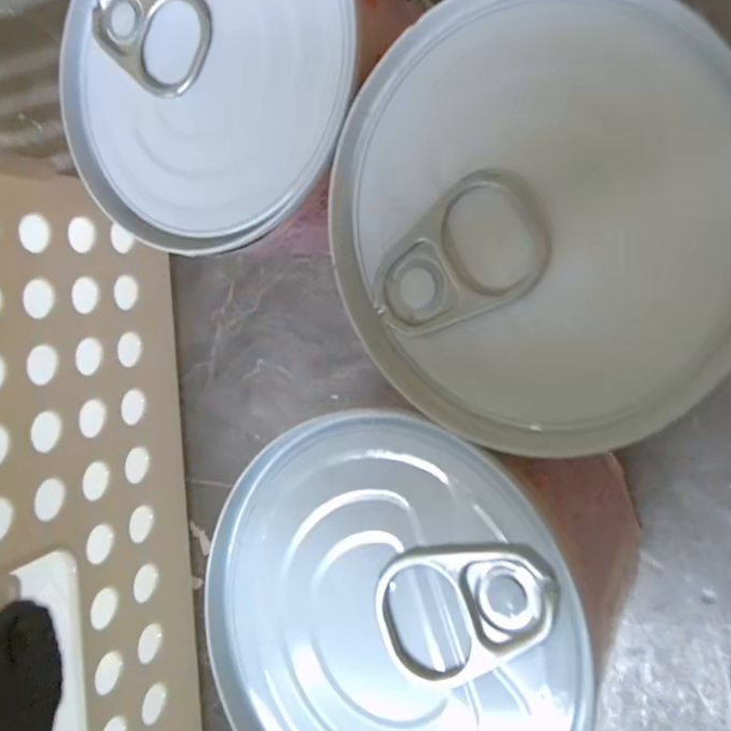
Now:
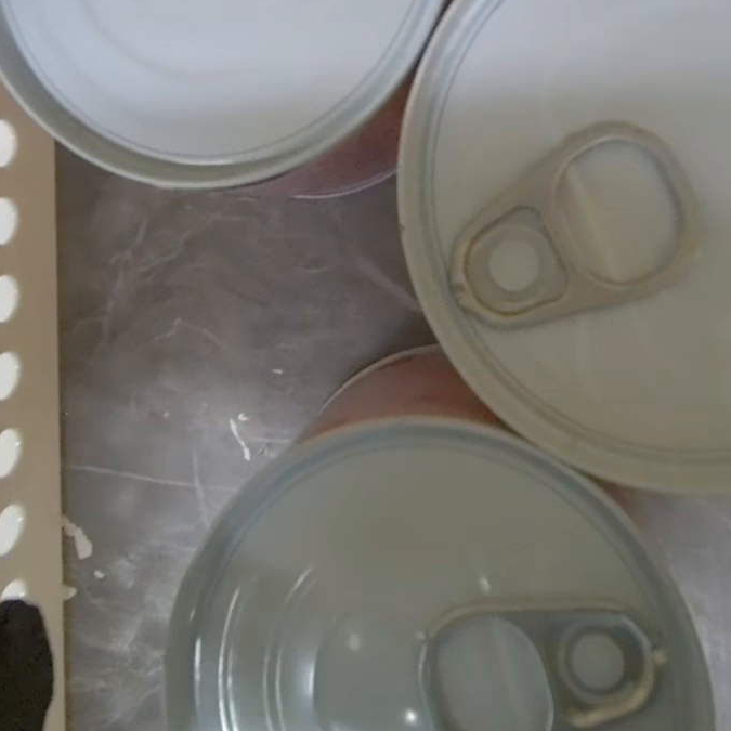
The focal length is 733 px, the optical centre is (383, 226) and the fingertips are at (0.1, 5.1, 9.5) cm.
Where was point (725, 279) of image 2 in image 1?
[576, 282]
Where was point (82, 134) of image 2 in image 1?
[139, 224]
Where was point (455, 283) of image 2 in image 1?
[378, 305]
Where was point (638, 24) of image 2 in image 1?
[490, 94]
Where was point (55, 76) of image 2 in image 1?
[123, 187]
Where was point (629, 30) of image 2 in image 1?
[484, 100]
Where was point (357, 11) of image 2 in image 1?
[299, 114]
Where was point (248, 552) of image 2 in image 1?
[254, 524]
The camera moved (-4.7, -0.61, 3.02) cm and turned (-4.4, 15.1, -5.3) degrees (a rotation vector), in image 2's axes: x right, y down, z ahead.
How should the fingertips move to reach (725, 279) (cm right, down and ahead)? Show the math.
In image 1: (576, 282)
Lens distortion: small
Corrected for the turn = (576, 282) rotated by (4.4, -15.1, 5.3) degrees = (375, 233)
Shift in x = 375 - 725 = -350 px
Pixels from centre = 375 - 383 = -8 px
Depth = (focal length · move right - pixels from centre · move ahead) / shift = (733 · (-4.7) - (-8) · 3.02) / (-350) = (-3445.1 - (-24.16)) / (-350) = -3420.94 / (-350) = 9.8 cm
Right of the camera = (x - centre x) · depth / focal length = (725 - 383) · 9.8 / 733 = 4.6 cm
Down from the camera = (y - centre y) · depth / focal length = (279 - 226) · 9.8 / 733 = 0.7 cm
From the fingertips = (right, down, depth) - fingertips = (4.6, 0.7, 9.8) - (0.1, 5.1, 9.5) = (4.5, -4.4, 0.3) cm
Would the fingertips close on that exact spot? no
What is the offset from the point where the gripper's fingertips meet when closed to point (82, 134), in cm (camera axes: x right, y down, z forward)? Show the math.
In image 1: (139, 224)
Lens distortion: small
Corrected for the turn = (139, 224) rotated by (4.4, -15.1, 5.3) degrees = (-100, 127)
Shift in x = -100 - 82 = -182 px
Pixels from centre = -100 - 383 = -483 px
Depth = (focal length · move right - pixels from centre · move ahead) / shift = (733 · (-4.7) - (-483) · 3.02) / (-182) = (-3445.1 - (-1458.66)) / (-182) = -1986.44 / (-182) = 10.9 cm
Right of the camera = (x - centre x) · depth / focal length = (82 - 383) · 10.9 / 733 = -4.5 cm
Down from the camera = (y - centre y) · depth / focal length = (134 - 226) · 10.9 / 733 = -1.4 cm
From the fingertips = (right, down, depth) - fingertips = (-4.5, -1.4, 10.9) - (0.1, 5.1, 9.5) = (-4.6, -6.5, 1.4) cm
Would the fingertips close on that exact spot? no
